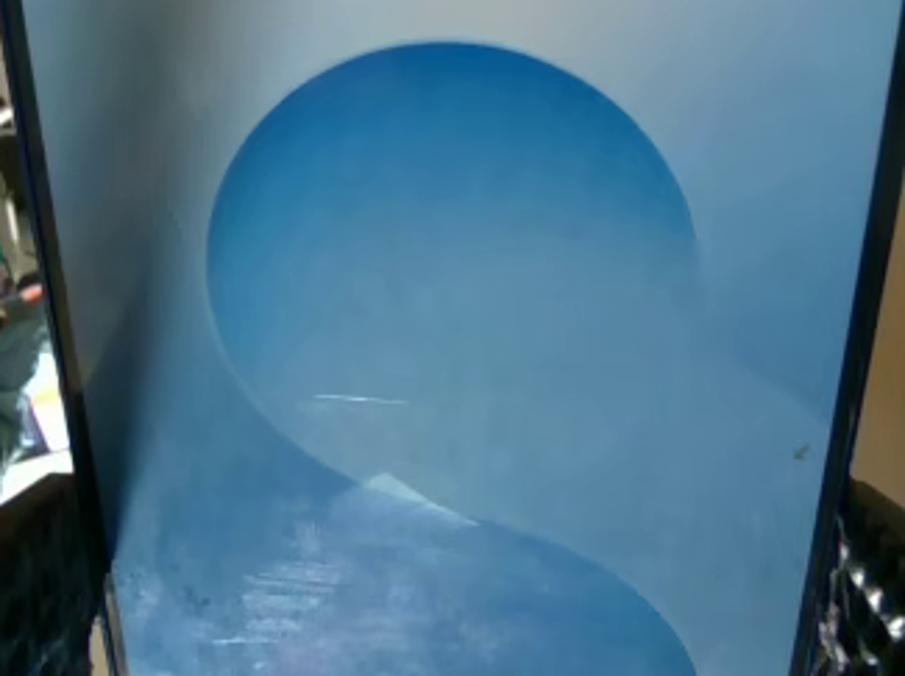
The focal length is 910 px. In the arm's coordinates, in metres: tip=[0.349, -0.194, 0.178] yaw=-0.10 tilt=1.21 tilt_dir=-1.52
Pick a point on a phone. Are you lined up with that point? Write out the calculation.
Phone: pixel (460, 179)
Going straight down, the gripper lands at: (457, 526)
Offset right in the picture ≈ 0.015 m
Offset up in the picture ≈ 0.016 m
Picture right, in the arm's axes = (cos(yaw), sin(yaw)) = (cos(-0.10), sin(-0.10)) = (0.995, -0.100)
Picture up, in the arm's axes = (-sin(yaw), cos(yaw)) = (0.100, 0.995)
Move = offset right * picture right + offset up * picture up = 0.015 * (0.995, -0.100) + 0.016 * (0.100, 0.995) = (0.017, 0.014) m
Target = tip + move = (0.349, -0.194) + (0.017, 0.014) = (0.366, -0.180) m
Distance to move = sqrt(0.017^2 + 0.014^2) = 0.022 m
Lined up (within 0.02 m)? 0.022 >= 0.02, so no
